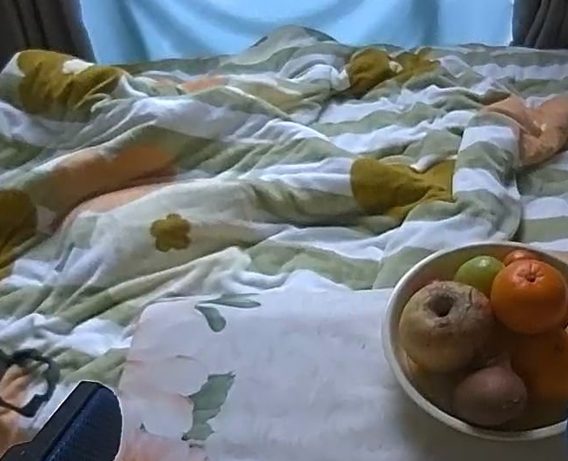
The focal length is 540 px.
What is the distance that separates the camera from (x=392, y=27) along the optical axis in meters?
1.52

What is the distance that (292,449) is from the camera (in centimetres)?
38.0

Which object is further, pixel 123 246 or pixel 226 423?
pixel 123 246

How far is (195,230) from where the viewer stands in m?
0.84

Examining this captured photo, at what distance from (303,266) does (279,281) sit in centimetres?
4.5

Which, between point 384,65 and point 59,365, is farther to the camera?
point 384,65

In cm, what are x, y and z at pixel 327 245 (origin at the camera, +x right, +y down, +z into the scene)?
(6.7, 2.2, 81.7)

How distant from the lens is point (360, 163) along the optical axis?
0.86 m

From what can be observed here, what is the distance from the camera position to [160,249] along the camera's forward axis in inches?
32.65

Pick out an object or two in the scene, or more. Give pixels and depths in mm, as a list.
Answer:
- brownish apple (444, 313): 382 mm
- green apple (478, 272): 416 mm
- kiwi (488, 394): 326 mm
- bowl (400, 365): 388 mm
- striped flowered duvet (193, 191): 884 mm
- large orange (530, 295): 342 mm

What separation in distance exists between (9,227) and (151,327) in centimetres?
61.0

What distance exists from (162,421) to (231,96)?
75.6 centimetres

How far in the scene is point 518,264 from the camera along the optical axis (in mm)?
365

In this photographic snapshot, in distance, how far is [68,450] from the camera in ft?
0.30

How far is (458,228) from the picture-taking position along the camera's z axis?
705 millimetres

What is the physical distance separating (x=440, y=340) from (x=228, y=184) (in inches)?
22.87

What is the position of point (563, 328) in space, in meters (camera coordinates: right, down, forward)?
(0.208, 0.074, 0.359)
